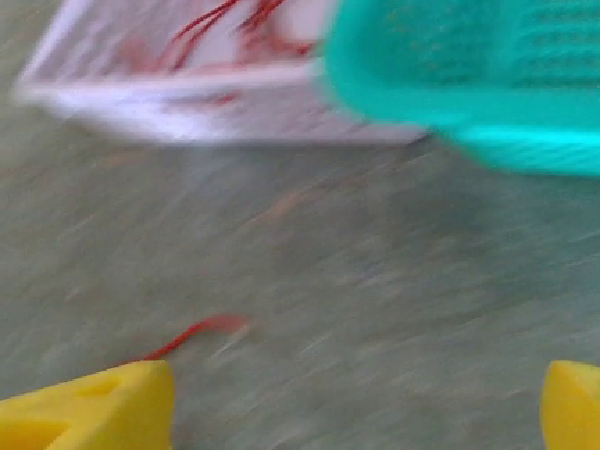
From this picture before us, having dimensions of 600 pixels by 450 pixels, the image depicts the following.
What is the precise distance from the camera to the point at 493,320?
23.3cm

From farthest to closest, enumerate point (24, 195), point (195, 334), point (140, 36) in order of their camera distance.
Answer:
point (24, 195) → point (140, 36) → point (195, 334)

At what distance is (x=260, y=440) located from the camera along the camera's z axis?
26.8 cm

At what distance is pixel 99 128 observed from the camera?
439 millimetres

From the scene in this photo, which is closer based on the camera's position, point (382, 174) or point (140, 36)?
point (382, 174)

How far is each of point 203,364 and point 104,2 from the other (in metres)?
0.262

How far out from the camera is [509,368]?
0.222 meters

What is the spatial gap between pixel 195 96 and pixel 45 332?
7.75 inches

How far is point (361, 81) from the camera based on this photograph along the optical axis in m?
0.183

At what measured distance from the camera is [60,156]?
1.478 feet

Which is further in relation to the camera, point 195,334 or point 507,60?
point 195,334

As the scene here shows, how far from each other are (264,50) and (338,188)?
0.129m

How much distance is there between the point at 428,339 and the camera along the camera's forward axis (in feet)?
0.801

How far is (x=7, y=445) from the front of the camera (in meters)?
0.078

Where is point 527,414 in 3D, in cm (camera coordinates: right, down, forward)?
(9.0, 7.5, 21.3)

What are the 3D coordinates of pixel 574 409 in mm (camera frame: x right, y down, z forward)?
(41, 28, 79)

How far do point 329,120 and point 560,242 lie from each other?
12.9 cm

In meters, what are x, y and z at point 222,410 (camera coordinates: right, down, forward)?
(-0.038, 0.092, 0.285)

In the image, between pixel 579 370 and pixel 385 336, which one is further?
pixel 385 336

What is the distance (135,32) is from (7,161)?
17.4cm

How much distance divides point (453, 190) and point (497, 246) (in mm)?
38

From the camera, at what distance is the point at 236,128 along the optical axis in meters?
0.326

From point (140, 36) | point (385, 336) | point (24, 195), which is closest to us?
point (385, 336)
